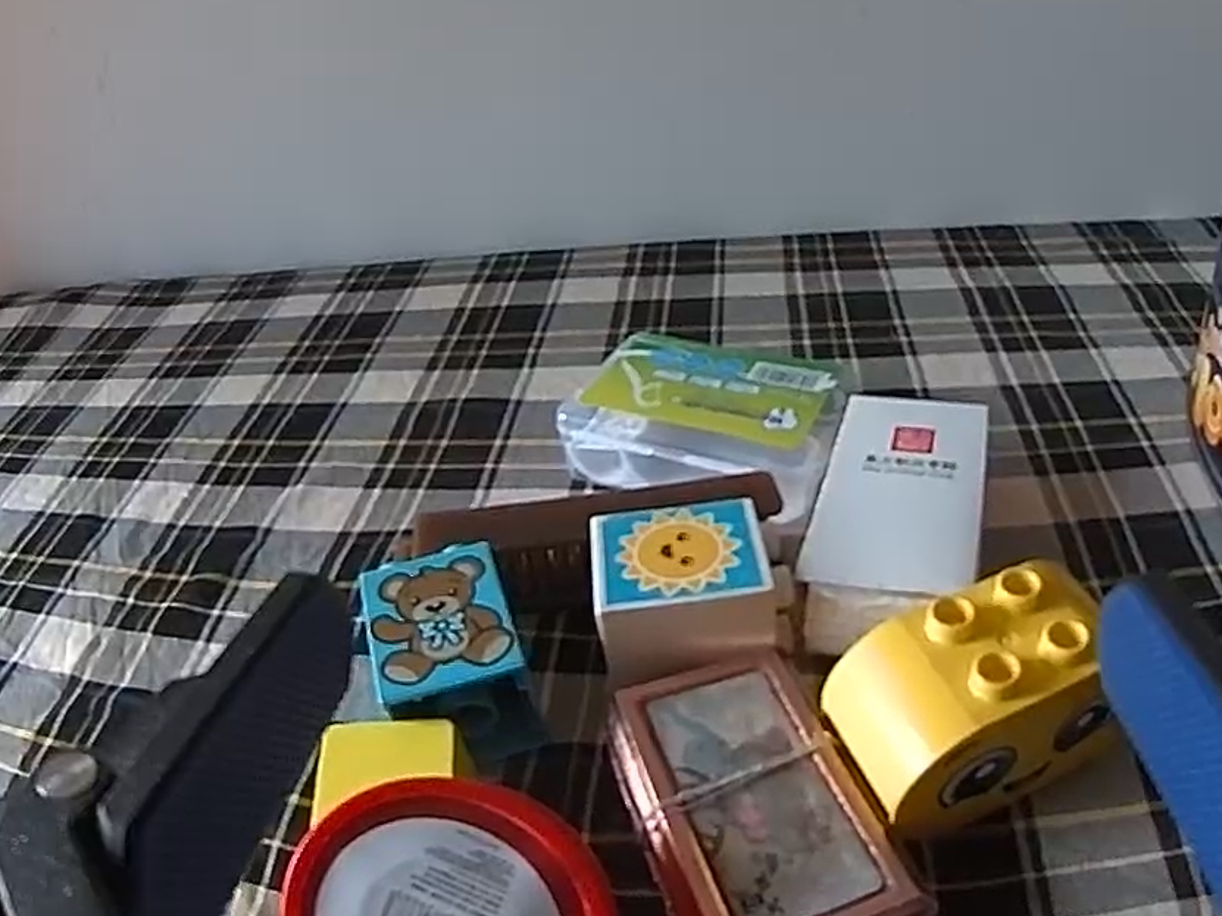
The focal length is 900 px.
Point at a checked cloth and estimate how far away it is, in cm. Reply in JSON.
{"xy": [88, 440], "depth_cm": 29.5}
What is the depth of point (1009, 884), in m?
0.145
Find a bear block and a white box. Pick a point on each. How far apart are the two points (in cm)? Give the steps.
Bear block: pixel (441, 631), depth ≈ 17.5 cm
White box: pixel (897, 491), depth ≈ 21.6 cm
Offset across the image ≈ 10.4 cm
Depth offset = 21.6 - 17.5 = 4.1 cm
Distance = √(offset across the image² + depth offset²) = √(10.4² + 4.1²) = 11.2 cm
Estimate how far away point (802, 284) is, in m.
0.371
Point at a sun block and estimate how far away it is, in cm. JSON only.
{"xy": [684, 587], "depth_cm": 18.6}
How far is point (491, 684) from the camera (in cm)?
16.7
